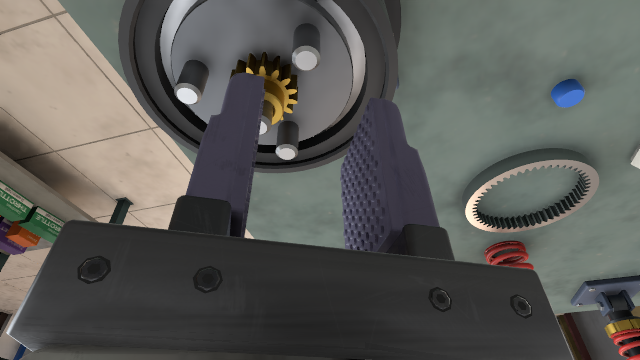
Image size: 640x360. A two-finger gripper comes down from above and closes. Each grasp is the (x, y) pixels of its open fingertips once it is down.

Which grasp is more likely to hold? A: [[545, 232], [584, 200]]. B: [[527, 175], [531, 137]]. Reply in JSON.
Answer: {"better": "B", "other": "slips"}

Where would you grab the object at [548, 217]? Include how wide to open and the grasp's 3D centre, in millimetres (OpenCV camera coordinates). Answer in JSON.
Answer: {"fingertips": [[565, 177], [606, 163]], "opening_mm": 34, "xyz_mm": [249, -8, 336]}

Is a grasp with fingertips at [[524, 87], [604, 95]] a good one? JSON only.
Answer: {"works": true}

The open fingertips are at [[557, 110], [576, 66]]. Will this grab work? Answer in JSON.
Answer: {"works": true}

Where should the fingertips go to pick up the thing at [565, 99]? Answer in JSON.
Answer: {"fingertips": [[537, 107], [596, 71]]}

